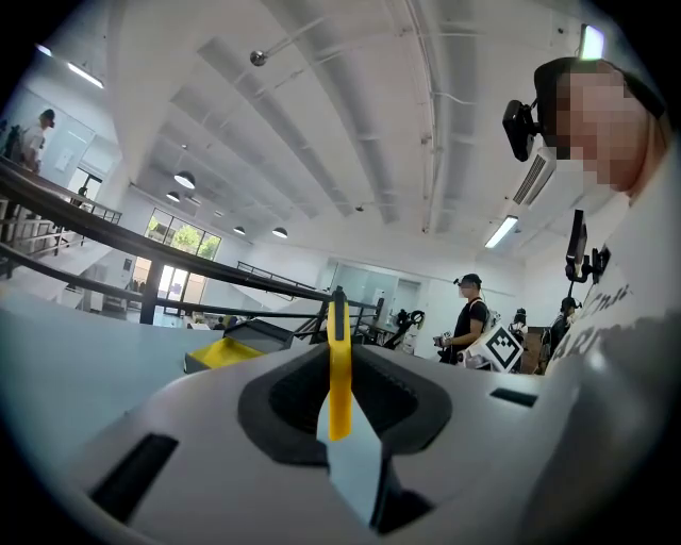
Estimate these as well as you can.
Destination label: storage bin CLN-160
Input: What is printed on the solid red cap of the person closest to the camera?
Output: The cap isn't red; it's dark.
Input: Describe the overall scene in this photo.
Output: This is a wide-angle view of a bright indoor space with a high white ceiling, hanging lamps and large windows. A gripper holding a yellow and pale item fills the lower centre, and a person with a head-mounted device is close by on the right. Other people are visible in the background, beyond dark railings.
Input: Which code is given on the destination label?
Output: CLN-160
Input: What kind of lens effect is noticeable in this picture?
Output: The view has a strong fisheye distortion, with curved lines and dark corners.
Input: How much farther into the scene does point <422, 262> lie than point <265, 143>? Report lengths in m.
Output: 1.44 m
